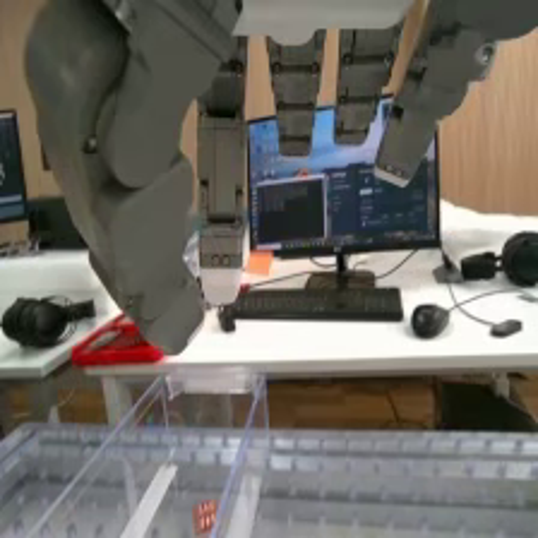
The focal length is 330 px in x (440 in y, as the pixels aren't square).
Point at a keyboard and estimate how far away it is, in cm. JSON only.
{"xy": [368, 303], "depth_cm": 79.1}
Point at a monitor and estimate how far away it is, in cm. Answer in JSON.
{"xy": [325, 202], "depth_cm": 96.3}
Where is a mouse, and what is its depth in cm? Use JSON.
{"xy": [428, 323], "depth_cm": 63.8}
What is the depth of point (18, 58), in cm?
257.5
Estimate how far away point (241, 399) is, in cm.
31.5
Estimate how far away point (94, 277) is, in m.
0.952
